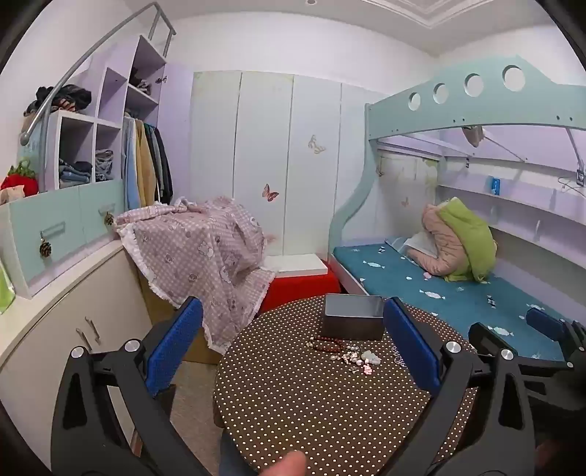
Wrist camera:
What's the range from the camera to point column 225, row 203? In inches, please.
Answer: It's about 56.6 inches away.
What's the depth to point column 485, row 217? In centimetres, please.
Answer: It's about 134.6 centimetres away.
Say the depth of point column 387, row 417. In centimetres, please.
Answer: Point column 387, row 417 sits about 25.2 centimetres away.
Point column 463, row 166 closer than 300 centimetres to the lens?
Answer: yes
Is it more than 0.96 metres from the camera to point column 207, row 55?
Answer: yes
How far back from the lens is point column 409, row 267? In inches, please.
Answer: Estimated at 59.0 inches.
